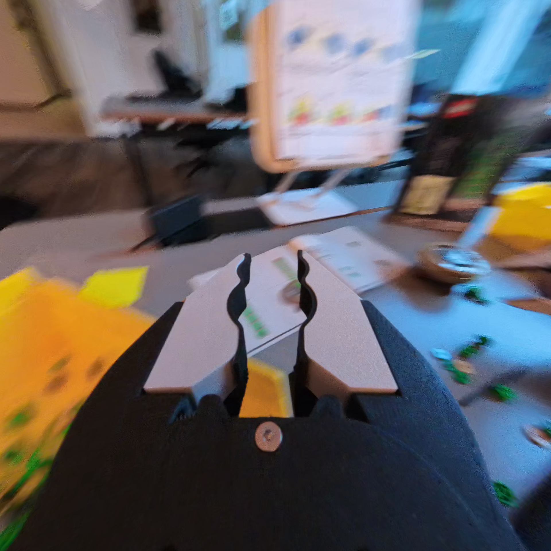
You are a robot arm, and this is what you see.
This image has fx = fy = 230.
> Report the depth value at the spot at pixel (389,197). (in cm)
71.6 cm
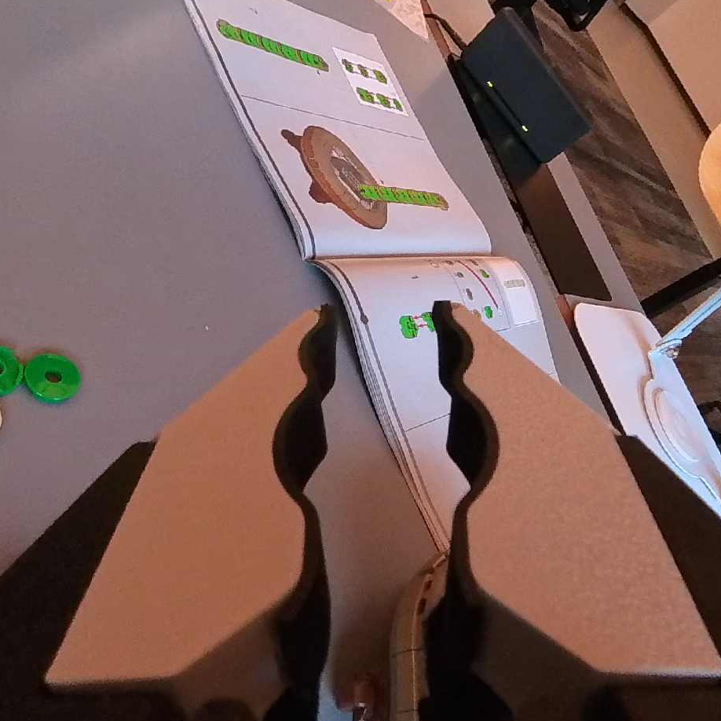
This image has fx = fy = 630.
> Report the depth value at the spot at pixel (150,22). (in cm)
31.7 cm
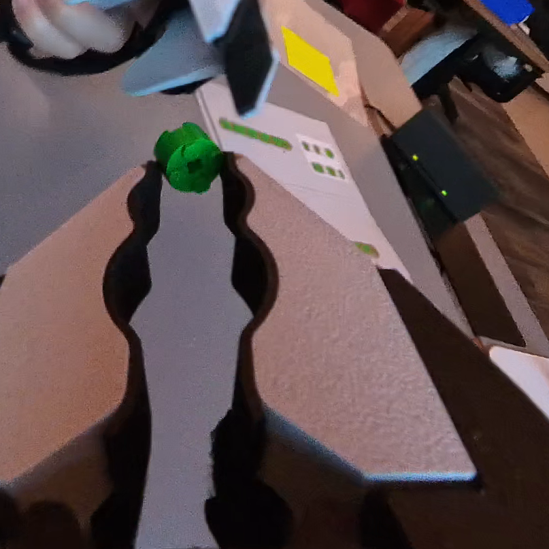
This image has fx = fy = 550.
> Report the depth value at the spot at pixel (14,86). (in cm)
28.5 cm
